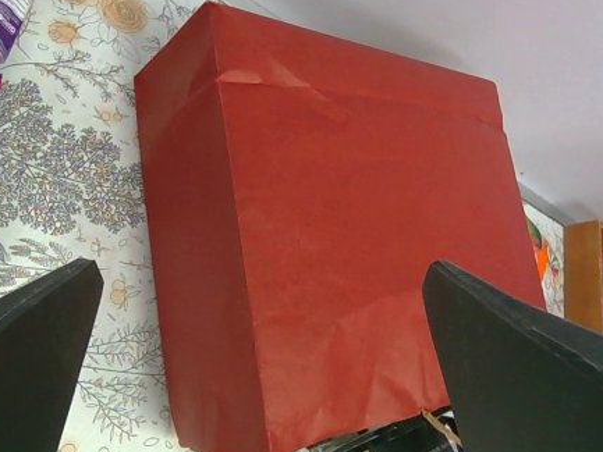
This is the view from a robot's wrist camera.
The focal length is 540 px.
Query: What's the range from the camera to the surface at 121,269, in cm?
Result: 36.8 cm.
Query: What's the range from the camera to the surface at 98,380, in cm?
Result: 34.3 cm.
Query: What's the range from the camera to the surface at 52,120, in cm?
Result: 35.7 cm.
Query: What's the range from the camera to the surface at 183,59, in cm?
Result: 33.9 cm.
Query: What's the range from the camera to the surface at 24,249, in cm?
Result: 33.0 cm.
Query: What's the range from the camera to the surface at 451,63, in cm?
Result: 56.0 cm.
